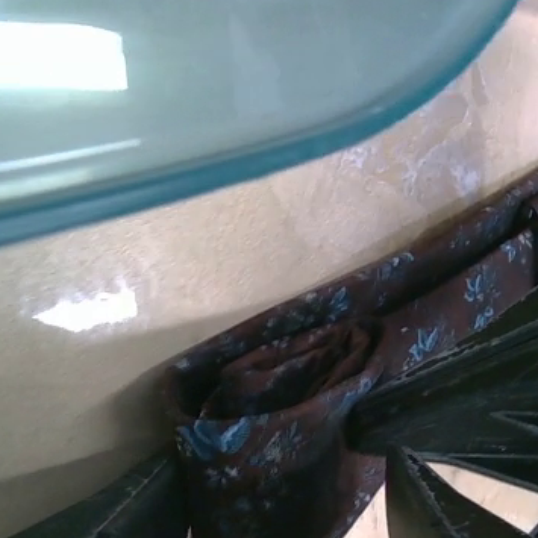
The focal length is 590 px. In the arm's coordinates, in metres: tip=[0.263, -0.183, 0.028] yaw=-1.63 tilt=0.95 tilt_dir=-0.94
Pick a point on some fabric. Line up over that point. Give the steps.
Fabric: pixel (261, 397)
Spot straight below the gripper: (287, 455)
Gap right in the picture ≈ -0.007 m
Gap up in the picture ≈ 0.017 m
Picture right, in the arm's axes = (cos(yaw), sin(yaw)) = (cos(-1.63), sin(-1.63)) = (-0.059, -0.998)
Picture up, in the arm's axes = (-sin(yaw), cos(yaw)) = (0.998, -0.059)
Move = gap right · picture right + gap up · picture up = -0.007 · (-0.059, -0.998) + 0.017 · (0.998, -0.059) = (0.017, 0.006) m
Goal = tip + move = (0.263, -0.183) + (0.017, 0.006) = (0.280, -0.177) m
Distance to move = √(0.017² + 0.006²) = 0.018 m
Lined up to begin with (within 0.02 m)? 0.018 < 0.02, so yes
